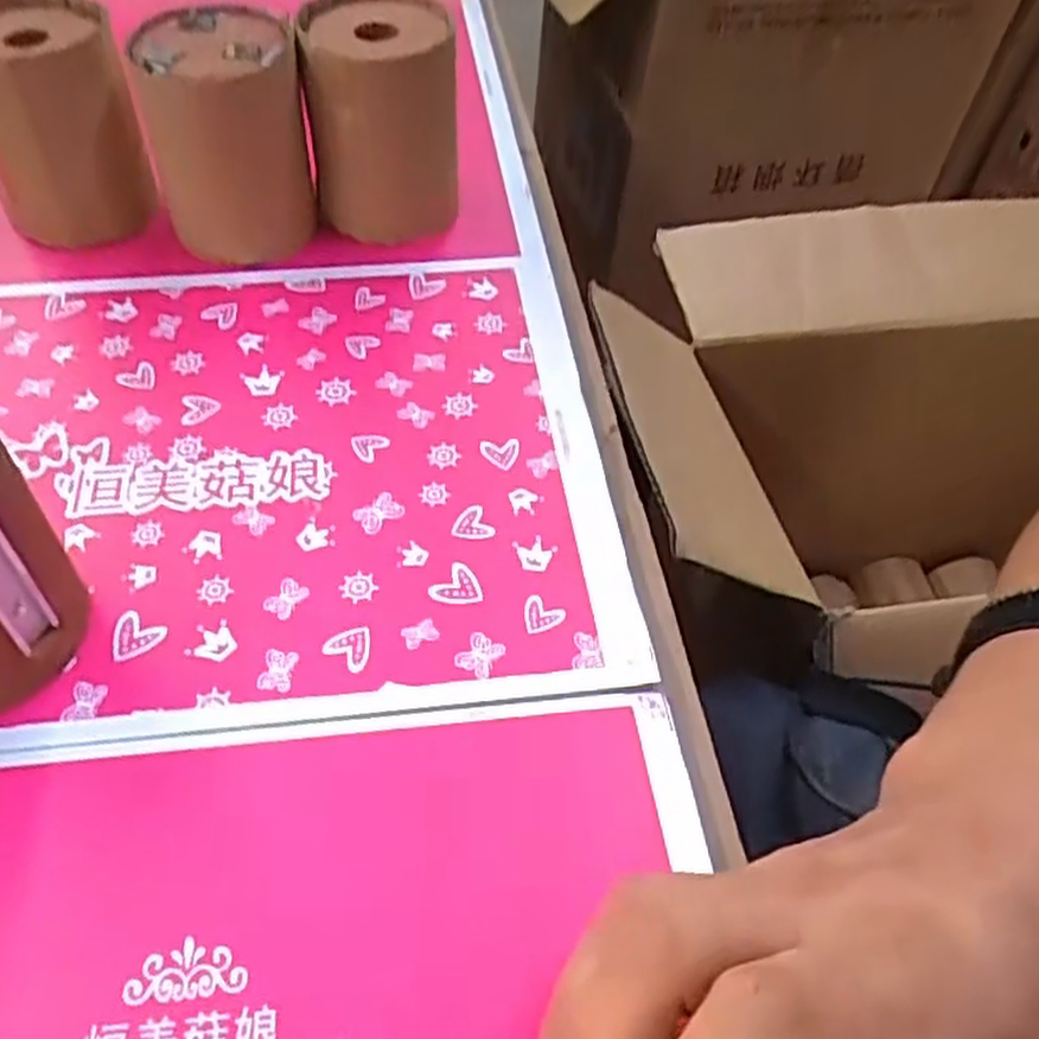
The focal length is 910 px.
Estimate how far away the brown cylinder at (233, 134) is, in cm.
49.5
